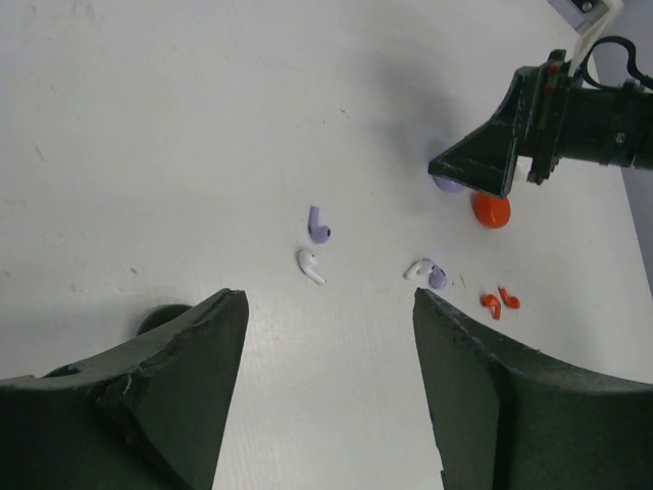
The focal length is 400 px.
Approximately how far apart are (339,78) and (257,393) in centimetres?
29.5

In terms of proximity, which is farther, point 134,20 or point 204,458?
point 134,20

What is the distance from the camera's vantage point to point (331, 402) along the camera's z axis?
0.319 meters

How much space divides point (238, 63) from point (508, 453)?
339 millimetres

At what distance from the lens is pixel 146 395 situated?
0.238ft

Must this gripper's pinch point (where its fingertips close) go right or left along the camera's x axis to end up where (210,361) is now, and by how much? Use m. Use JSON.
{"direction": "left", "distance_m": 0.032}

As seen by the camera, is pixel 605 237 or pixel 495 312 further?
pixel 605 237

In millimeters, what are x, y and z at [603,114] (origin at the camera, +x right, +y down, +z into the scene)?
(211, -102, 302)

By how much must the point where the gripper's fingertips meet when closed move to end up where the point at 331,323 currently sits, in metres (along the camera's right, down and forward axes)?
(0.003, 0.043, 0.183)

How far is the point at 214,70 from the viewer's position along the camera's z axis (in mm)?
317

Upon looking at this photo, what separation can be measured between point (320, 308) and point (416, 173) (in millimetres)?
187

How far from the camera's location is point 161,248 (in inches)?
10.70

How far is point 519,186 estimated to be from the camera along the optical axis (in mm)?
524

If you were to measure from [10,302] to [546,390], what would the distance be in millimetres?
268

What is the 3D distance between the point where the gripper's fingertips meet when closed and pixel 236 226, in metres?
0.173

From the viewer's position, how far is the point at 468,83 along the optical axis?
50.5 cm

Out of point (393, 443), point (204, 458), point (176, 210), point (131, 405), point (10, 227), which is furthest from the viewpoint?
point (393, 443)

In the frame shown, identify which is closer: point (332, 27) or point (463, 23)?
point (332, 27)

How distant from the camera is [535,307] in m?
0.492

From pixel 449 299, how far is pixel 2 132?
385 mm

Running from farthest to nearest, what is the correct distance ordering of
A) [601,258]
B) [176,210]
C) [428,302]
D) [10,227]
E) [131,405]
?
[601,258]
[176,210]
[10,227]
[428,302]
[131,405]

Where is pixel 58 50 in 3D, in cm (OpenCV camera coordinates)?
(-17.6, -13.0, 25.9)

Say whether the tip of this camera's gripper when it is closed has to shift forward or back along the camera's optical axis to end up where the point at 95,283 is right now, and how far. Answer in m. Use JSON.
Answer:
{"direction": "forward", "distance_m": 0.098}

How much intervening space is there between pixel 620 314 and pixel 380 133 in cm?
50.3

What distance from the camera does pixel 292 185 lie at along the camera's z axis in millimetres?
337

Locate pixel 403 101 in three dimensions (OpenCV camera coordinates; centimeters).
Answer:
(8.3, -15.9, 43.1)

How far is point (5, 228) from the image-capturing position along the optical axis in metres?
0.228
